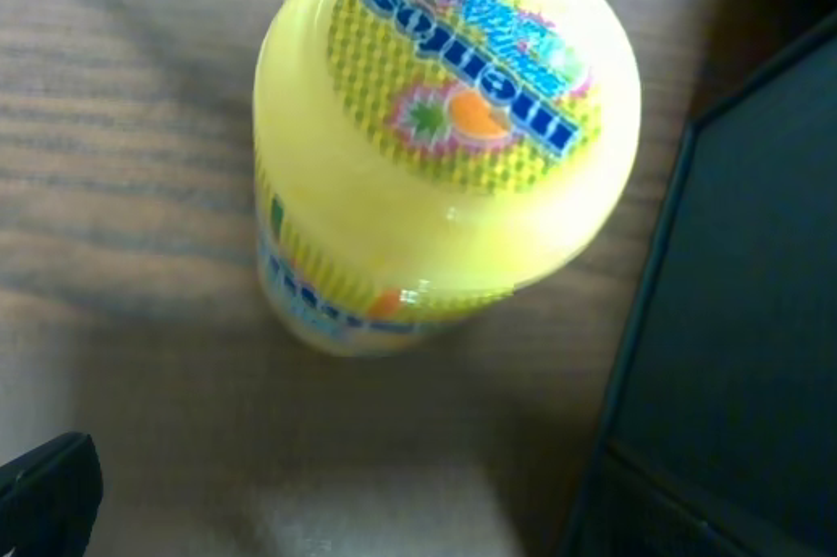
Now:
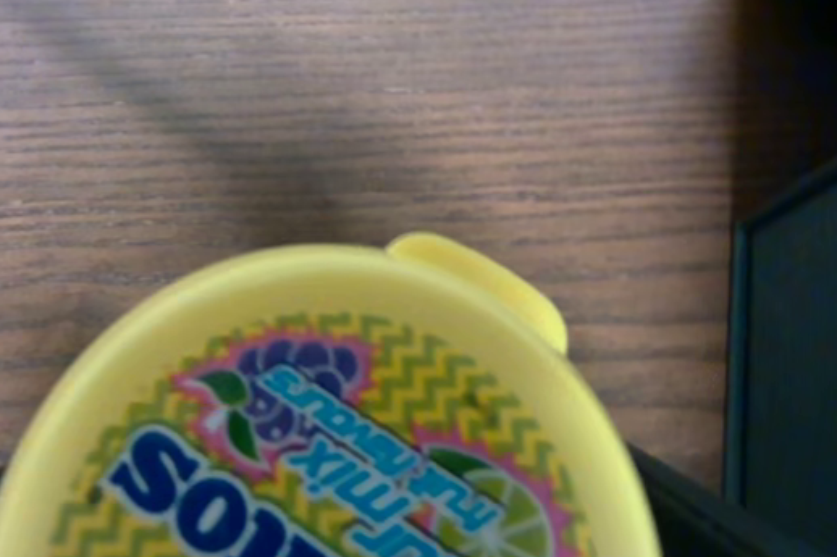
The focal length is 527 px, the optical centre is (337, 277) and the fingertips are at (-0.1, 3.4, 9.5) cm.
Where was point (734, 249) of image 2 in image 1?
[685, 149]
